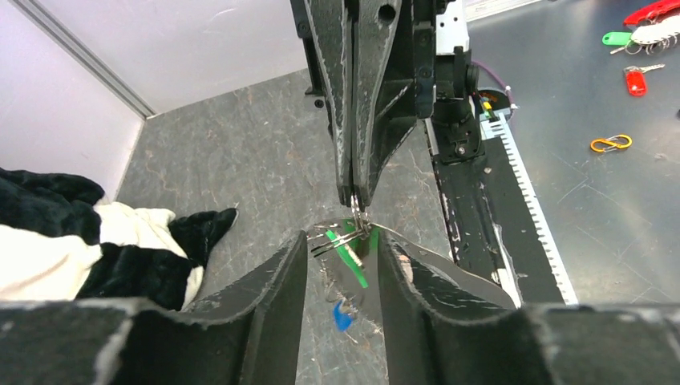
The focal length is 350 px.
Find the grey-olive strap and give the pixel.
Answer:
[449,269]

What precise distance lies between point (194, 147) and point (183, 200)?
14.5cm

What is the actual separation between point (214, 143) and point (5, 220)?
415mm

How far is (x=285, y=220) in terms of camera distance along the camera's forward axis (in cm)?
61.1

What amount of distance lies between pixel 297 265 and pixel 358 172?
0.155ft

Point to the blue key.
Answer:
(343, 315)

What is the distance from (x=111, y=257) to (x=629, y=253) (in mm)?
675

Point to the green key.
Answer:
(350, 257)

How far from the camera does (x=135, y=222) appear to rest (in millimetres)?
538

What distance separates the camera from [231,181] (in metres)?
0.702

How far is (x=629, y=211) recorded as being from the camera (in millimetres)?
448

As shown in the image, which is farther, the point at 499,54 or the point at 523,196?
the point at 499,54

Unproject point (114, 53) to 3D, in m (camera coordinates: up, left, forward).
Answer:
(0.333, 0.549, 0.814)

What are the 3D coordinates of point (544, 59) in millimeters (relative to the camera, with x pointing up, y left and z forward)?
(242, -361, 621)

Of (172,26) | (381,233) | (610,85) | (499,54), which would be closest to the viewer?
(381,233)

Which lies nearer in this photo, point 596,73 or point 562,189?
point 562,189

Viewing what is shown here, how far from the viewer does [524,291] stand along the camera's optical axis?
43.7cm

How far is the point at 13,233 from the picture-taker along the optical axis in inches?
16.13

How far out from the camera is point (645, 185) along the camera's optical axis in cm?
45.9

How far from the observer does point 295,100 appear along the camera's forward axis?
2.542ft
